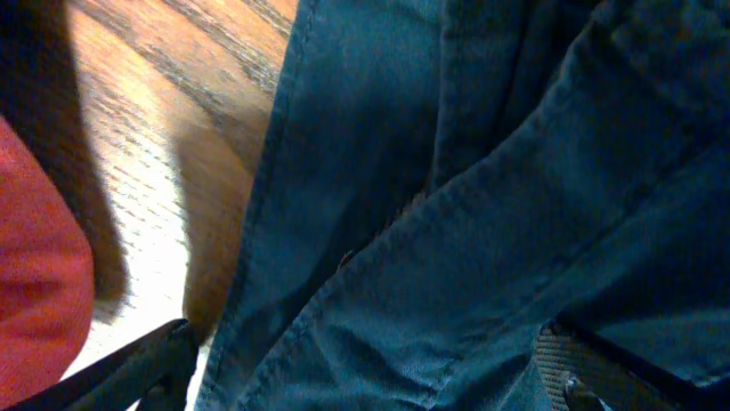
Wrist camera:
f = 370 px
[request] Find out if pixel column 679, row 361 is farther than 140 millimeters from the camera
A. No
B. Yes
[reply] A.
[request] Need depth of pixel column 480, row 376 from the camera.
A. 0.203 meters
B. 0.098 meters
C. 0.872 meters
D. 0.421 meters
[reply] B.
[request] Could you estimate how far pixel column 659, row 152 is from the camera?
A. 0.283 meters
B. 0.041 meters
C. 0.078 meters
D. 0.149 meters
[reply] C.
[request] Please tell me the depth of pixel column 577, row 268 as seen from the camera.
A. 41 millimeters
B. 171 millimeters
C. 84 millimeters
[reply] C.
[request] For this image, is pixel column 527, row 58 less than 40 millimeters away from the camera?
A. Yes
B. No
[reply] B.
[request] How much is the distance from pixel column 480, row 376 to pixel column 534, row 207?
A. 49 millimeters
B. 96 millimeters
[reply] A.
